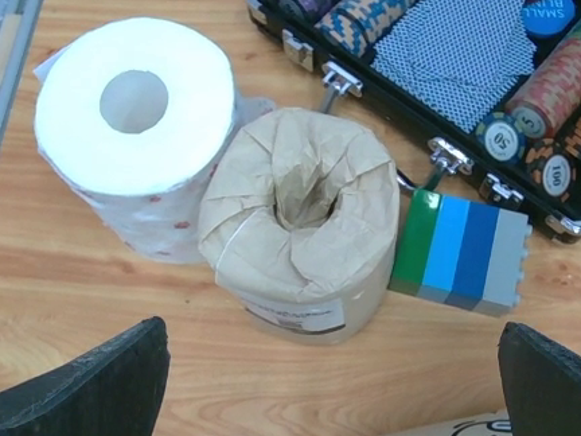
Prompt: Am I, at my fingertips, closer than 10 cm to the tan-wrapped paper towel roll located at (293, 275)?
Response: No

